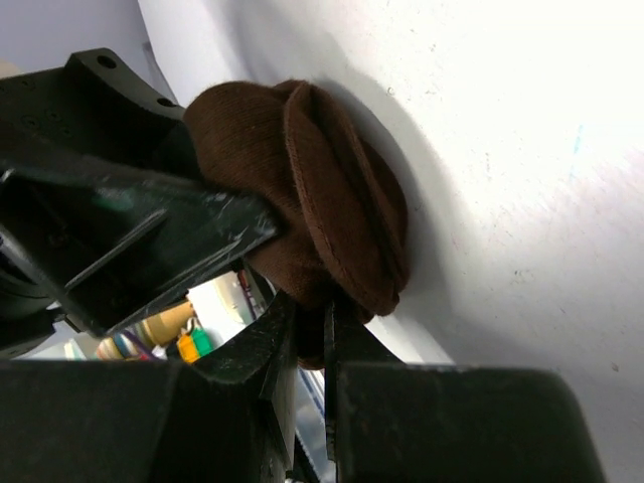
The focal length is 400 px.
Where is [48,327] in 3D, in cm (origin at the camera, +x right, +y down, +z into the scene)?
(-18.3, 5.7, 25.4)

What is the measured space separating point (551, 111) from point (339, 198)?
56 mm

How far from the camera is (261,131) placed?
11.4cm

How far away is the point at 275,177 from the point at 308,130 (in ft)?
0.055

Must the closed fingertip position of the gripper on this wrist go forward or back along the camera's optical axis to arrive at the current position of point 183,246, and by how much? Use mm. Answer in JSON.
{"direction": "back", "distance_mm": 19}

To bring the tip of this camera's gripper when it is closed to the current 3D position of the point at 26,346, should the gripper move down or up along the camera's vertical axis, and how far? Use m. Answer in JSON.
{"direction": "down", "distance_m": 0.049}

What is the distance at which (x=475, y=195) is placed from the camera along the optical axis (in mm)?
88

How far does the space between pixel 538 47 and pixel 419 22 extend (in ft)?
0.093

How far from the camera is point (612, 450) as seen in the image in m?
0.082

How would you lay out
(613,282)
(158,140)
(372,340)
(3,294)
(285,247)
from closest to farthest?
(613,282) → (372,340) → (285,247) → (158,140) → (3,294)

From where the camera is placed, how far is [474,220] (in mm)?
91

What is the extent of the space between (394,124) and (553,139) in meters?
0.044

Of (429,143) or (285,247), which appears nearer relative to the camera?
(429,143)

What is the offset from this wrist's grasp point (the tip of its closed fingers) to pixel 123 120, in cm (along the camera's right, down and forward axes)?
(-8.4, -7.0, 2.1)

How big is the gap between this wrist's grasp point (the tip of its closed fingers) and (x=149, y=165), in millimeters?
95

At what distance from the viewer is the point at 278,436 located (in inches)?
2.59

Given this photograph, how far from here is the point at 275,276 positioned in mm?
122

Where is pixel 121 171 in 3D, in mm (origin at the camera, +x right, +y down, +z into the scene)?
(-66, -22, 125)

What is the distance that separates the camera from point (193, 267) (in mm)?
132

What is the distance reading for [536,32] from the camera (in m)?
0.061

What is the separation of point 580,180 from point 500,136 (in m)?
0.017

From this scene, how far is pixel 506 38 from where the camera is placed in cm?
6.6

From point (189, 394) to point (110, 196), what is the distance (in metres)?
0.113

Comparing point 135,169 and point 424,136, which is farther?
point 135,169

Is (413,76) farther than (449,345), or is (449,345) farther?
(449,345)

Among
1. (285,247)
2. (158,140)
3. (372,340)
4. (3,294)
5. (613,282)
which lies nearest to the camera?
(613,282)

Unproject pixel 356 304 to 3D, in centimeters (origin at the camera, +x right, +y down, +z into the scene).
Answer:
(0.8, 1.9, 11.7)
